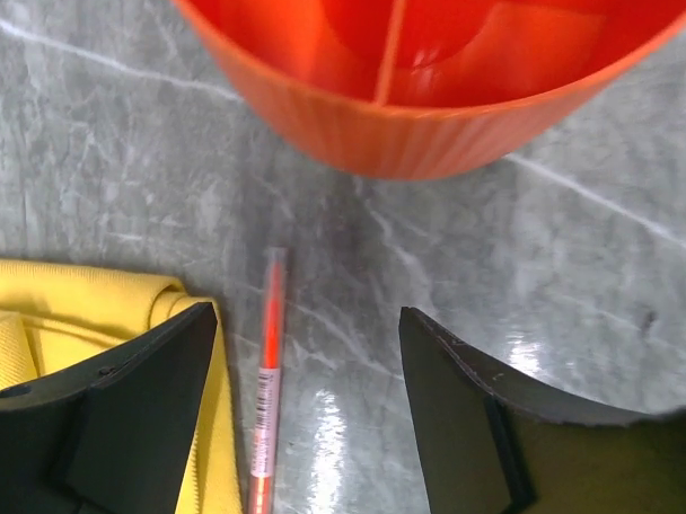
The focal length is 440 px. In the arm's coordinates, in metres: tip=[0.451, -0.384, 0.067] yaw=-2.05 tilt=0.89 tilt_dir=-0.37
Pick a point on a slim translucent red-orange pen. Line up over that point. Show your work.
Slim translucent red-orange pen: at (273, 319)
Going straight down, the gripper lands at: (324, 304)
Offset right in the image ≈ -0.022 m
Offset up in the image ≈ -0.007 m
Image right, in the arm's axes = (cos(yaw), sin(yaw)) = (cos(-2.05), sin(-2.05)) = (-0.461, -0.887)
Image up, in the arm's axes = (-sin(yaw), cos(yaw)) = (0.887, -0.461)
Move = offset right · image right + offset up · image up = -0.022 · (-0.461, -0.887) + (-0.007) · (0.887, -0.461) = (0.004, 0.023) m
Goal = tip + move = (0.451, -0.384) + (0.004, 0.023) = (0.455, -0.361) m
Length of the move = √(0.004² + 0.023²) = 0.023 m
Lined up already (within 0.02 m)? 0.023 ≥ 0.02, so no
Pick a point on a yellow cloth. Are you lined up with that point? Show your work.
Yellow cloth: at (37, 317)
Going straight down, the gripper lands at: (324, 304)
Offset right in the image ≈ -0.125 m
Offset up in the image ≈ -0.007 m
Image right, in the arm's axes = (cos(yaw), sin(yaw)) = (cos(-2.05), sin(-2.05)) = (-0.461, -0.887)
Image up, in the arm's axes = (-sin(yaw), cos(yaw)) = (0.887, -0.461)
Move = offset right · image right + offset up · image up = -0.125 · (-0.461, -0.887) + (-0.007) · (0.887, -0.461) = (0.051, 0.114) m
Goal = tip + move = (0.451, -0.384) + (0.051, 0.114) = (0.502, -0.270) m
Length of the move = √(0.051² + 0.114²) = 0.125 m
Lined up (within 0.02 m)? 0.125 ≥ 0.02, so no
